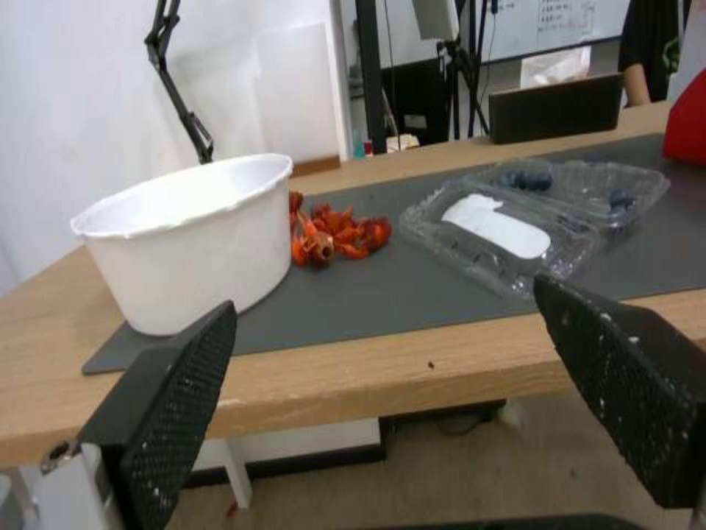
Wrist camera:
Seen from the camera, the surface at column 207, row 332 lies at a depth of 9.8 cm.
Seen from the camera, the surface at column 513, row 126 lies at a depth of 71.4 cm.
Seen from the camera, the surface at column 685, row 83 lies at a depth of 45.8 cm.
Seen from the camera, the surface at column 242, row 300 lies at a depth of 35.2 cm.
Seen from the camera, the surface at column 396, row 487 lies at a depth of 108.9 cm.
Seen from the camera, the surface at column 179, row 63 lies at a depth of 78.1 cm.
